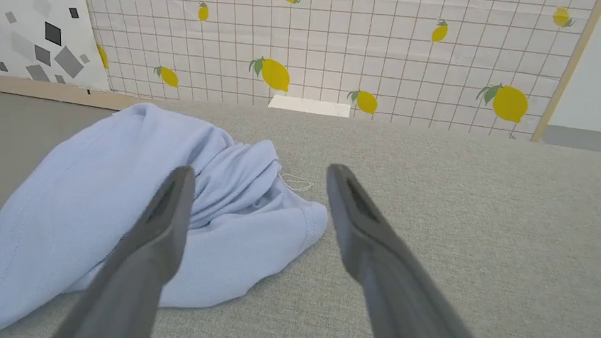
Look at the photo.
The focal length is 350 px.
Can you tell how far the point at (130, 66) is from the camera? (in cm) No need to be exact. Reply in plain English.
Along the camera's viewing axis, the point at (130, 66) is 103 cm out.
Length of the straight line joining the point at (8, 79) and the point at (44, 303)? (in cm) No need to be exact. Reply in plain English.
The distance from the point at (8, 79) to the point at (44, 303) is 140 cm.
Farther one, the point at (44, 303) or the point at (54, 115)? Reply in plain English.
For the point at (44, 303) versus the point at (54, 115), the deeper object is the point at (54, 115).
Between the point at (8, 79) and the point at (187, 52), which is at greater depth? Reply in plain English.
Between the point at (8, 79) and the point at (187, 52), the object deeper in the scene is the point at (8, 79).
